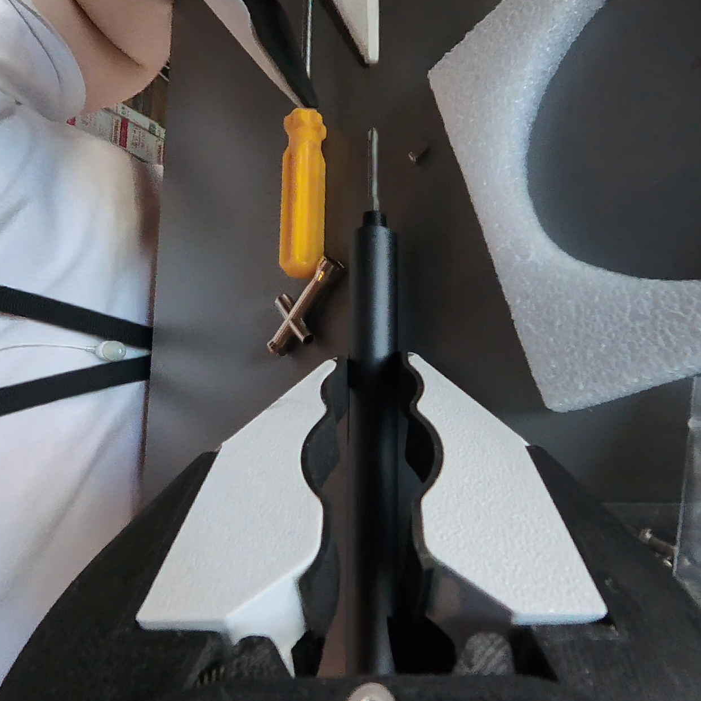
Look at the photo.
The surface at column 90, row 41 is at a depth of 36 cm.
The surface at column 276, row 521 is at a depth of 8 cm.
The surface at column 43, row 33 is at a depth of 33 cm.
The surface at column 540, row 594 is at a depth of 6 cm.
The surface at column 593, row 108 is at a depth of 13 cm.
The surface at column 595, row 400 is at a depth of 10 cm.
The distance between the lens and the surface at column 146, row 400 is 29 cm.
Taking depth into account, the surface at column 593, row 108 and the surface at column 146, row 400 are 27 cm apart.
